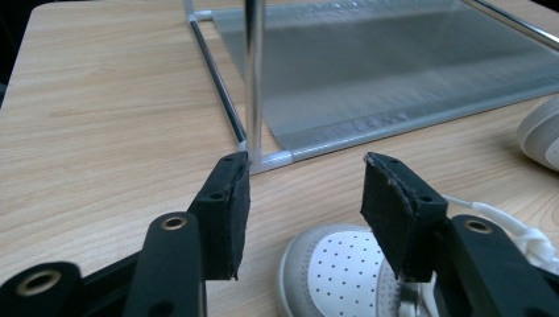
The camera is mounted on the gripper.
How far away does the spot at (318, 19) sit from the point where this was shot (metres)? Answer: The distance from the camera to the spot at (318, 19) is 0.387m.
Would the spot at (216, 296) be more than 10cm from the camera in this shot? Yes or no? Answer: Yes.
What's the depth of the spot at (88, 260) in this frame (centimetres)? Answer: Seen from the camera, the spot at (88, 260) lies at a depth of 16.4cm.
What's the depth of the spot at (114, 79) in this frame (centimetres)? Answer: Along the camera's viewing axis, the spot at (114, 79) is 27.4cm out.
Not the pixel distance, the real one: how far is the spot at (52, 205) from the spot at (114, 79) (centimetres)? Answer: The distance separating the spot at (52, 205) and the spot at (114, 79) is roughly 13.9cm.
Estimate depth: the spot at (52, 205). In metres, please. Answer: In this image, the depth of the spot at (52, 205) is roughly 0.185m.
